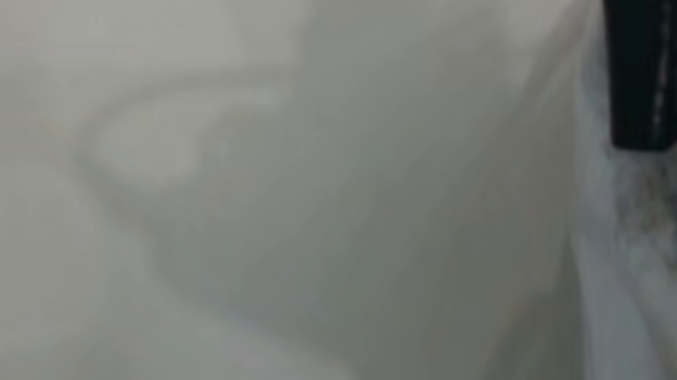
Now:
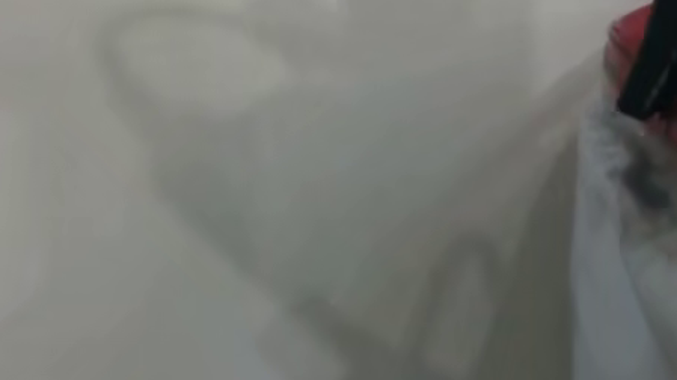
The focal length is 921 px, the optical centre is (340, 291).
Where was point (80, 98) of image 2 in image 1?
[77, 176]
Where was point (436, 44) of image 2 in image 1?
[396, 14]
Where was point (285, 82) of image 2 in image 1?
[260, 98]
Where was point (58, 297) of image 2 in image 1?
[106, 365]
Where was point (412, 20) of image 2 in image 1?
out of view
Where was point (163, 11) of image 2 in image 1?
[130, 69]
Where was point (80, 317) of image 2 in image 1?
[131, 377]
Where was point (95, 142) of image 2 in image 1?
[101, 212]
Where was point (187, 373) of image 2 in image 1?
out of view
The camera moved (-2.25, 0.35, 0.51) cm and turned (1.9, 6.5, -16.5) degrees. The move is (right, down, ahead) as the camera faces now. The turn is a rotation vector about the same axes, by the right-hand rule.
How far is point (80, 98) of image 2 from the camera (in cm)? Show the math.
Same point in image 1: (77, 176)
Lens distortion: small
Without the rotation = (77, 176) rotated by (-1.9, -6.5, 16.5) degrees = (4, 115)
Disparity in x = 4 - 80 = -76 px
Pixels from centre = 4 - 340 = -336 px
Depth = (focal length · move right - pixels from centre · move ahead) / disparity = (921 · (-2.25) - (-336) · 0.51) / (-76) = (-2072.25 - (-171.36)) / (-76) = -1900.89 / (-76) = 25.0 cm
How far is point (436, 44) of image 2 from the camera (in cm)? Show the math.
Same point in image 1: (396, 14)
Lens distortion: small
Without the rotation = (396, 14) rotated by (-1.9, -6.5, 16.5) degrees = (364, 60)
Disparity in x = 364 - 436 = -72 px
Pixels from centre = 364 - 340 = 24 px
Depth = (focal length · move right - pixels from centre · move ahead) / disparity = (921 · (-2.25) - 24 · 0.51) / (-72) = (-2072.25 - 12.24) / (-72) = -2084.49 / (-72) = 29.0 cm
